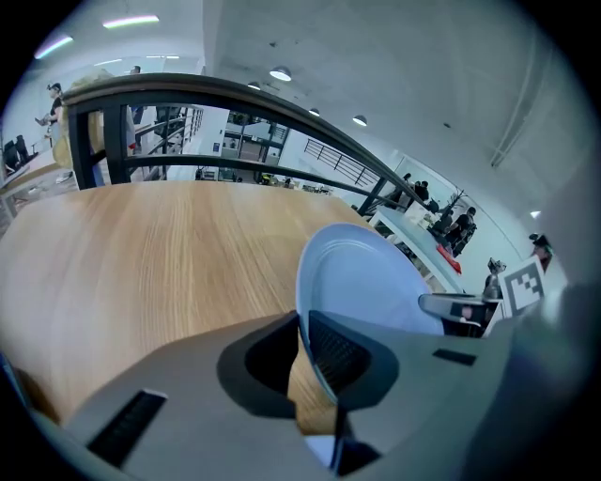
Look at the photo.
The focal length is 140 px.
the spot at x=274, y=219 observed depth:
30 cm
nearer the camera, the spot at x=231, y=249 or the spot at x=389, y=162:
the spot at x=231, y=249
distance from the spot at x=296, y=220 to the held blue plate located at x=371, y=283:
22 cm
